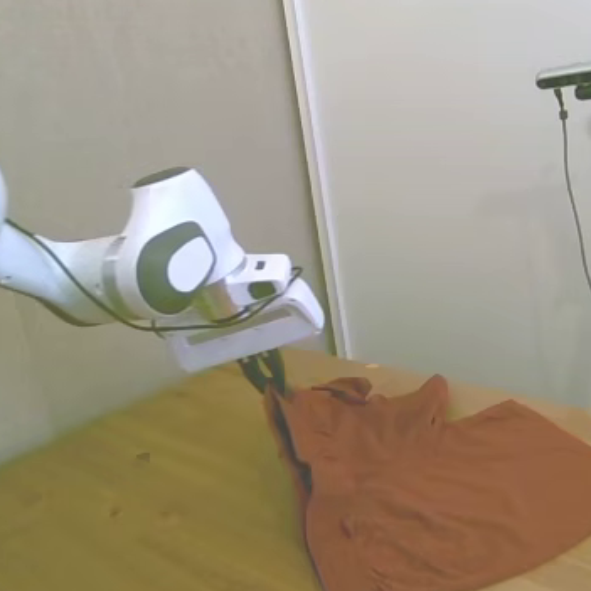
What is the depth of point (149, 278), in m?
0.667
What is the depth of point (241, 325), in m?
0.832
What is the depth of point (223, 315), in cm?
79.2
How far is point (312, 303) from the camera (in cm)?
82.5
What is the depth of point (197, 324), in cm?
82.9
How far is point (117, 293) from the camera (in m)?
0.681
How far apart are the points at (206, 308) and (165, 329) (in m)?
0.081
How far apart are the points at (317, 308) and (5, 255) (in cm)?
34.9
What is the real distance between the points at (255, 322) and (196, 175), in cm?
19.4
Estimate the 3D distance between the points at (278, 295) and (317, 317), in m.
0.059
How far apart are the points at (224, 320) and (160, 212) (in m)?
0.165
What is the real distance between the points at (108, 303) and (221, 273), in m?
0.130
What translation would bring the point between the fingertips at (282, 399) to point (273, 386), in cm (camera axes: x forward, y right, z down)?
-2.5, -0.8, -2.3
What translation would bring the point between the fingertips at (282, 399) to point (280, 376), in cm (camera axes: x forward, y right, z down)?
-2.7, 0.1, -3.6
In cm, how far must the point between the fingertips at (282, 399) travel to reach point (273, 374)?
5.3
